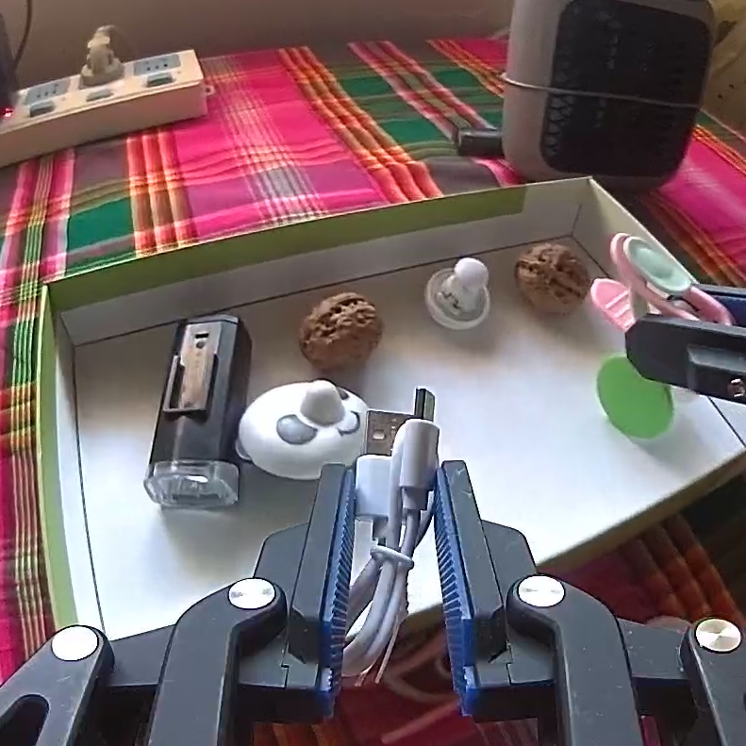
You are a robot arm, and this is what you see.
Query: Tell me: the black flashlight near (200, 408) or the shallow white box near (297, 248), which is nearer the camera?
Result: The nearer one is the black flashlight.
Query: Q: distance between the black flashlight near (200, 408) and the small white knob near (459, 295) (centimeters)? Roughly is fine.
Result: About 10 cm apart.
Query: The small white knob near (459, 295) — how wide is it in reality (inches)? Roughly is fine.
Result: About 1 in across.
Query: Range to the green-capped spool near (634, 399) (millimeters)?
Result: It's roughly 191 mm from the lens.
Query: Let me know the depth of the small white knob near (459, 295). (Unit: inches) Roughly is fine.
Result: I'd estimate 9 in.
